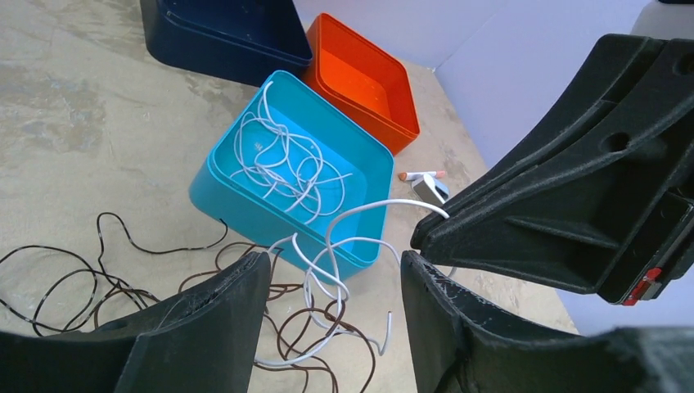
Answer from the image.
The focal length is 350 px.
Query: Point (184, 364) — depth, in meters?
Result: 0.072 meters
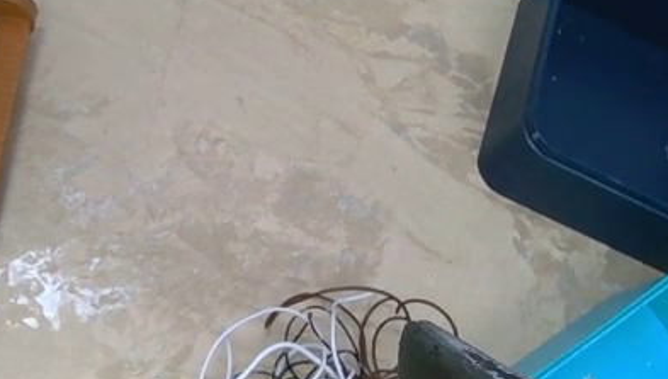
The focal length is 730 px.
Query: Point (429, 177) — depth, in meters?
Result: 0.487 meters
